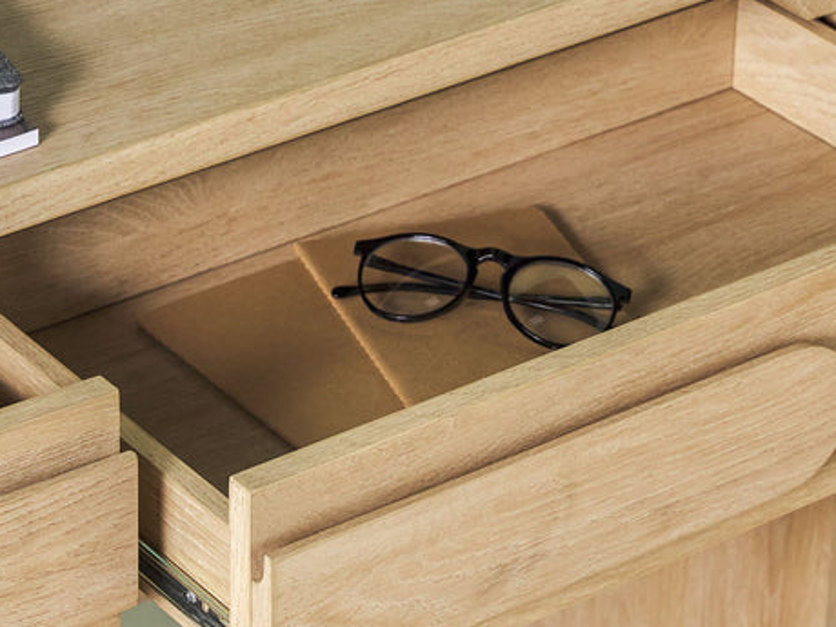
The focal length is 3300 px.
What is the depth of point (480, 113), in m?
1.73
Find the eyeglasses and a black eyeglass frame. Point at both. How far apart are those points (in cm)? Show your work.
Eyeglasses: pixel (455, 278), depth ≈ 165.3 cm
Black eyeglass frame: pixel (477, 289), depth ≈ 163.3 cm
Gap across the image ≈ 1.1 cm
Depth gap = 165.3 - 163.3 = 2.0 cm
Straight-line distance = sqrt(gap across the image^2 + depth gap^2) = sqrt(1.1^2 + 2.0^2) = 2.3 cm
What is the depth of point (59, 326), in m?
1.64
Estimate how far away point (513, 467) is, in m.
1.43
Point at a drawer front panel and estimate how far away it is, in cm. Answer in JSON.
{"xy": [542, 522], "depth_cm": 145.2}
